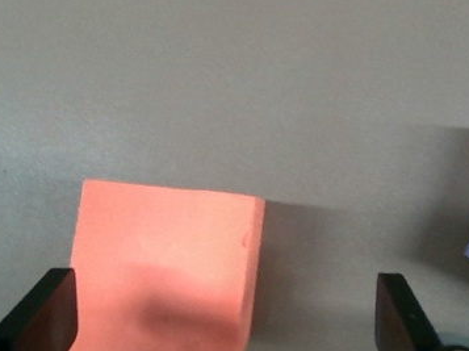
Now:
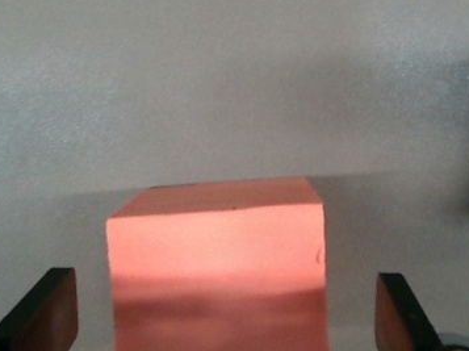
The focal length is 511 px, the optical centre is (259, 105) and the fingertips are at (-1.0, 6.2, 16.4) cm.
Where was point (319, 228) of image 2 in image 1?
[250, 216]
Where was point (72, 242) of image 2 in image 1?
[64, 239]
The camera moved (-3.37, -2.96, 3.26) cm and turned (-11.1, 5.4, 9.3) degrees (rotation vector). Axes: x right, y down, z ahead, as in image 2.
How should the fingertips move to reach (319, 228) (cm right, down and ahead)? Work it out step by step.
In image 1: (250, 216)
Lens distortion: small
Without the rotation = (250, 216) rotated by (11.1, -5.4, -9.3) degrees = (212, 120)
Disparity in y = 120 − 228 = -108 px
Pixels from centre = 120 − 105 = 15 px
Depth = (focal length × move down − pixels from centre × move ahead) / disparity = (511 × (-2.96) − 15 × 3.26) / (-108) = (-1512.56 − 48.9) / (-108) = -1561.46 / (-108) = 14.5 cm
Right of the camera = (x − centre x) × depth / focal length = (319 − 259) × 14.5 / 511 = 1.7 cm
Down from the camera = (y − centre y) × depth / focal length = (228 − 105) × 14.5 / 511 = 3.5 cm
Offset = (right, down, depth) − fingertips = (1.7, 3.5, 14.5) − (-1.0, 6.2, 16.4) = (2.7, -2.7, -1.9) cm
Between the fingers? no
